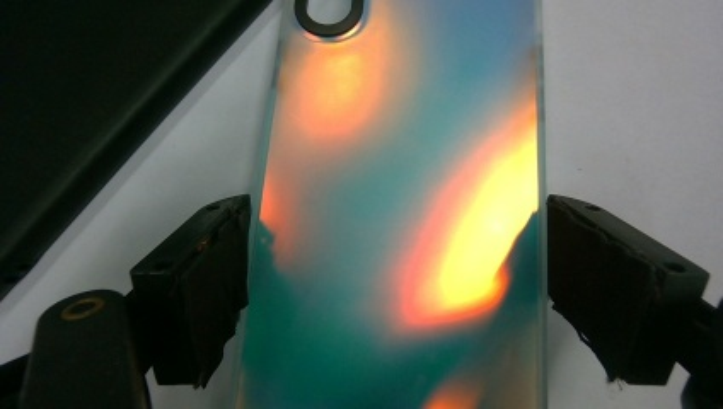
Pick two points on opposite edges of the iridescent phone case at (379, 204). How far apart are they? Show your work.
Physical span: about 6.9 cm
Edges: (260, 204), (537, 204)
Span in the image = 537 - 260 = 277 px
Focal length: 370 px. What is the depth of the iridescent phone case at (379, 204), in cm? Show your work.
Depth = focal length * physical span / span in the image = 370 * 6.9 / 277 = 9.2 cm
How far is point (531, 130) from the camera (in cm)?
10.4
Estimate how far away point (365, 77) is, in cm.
10.8
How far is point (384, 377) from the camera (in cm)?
8.5
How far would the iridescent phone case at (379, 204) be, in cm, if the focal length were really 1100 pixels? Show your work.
Depth = focal length * physical span / span in the image = 1100 * 6.9 / 277 = 27.4 cm
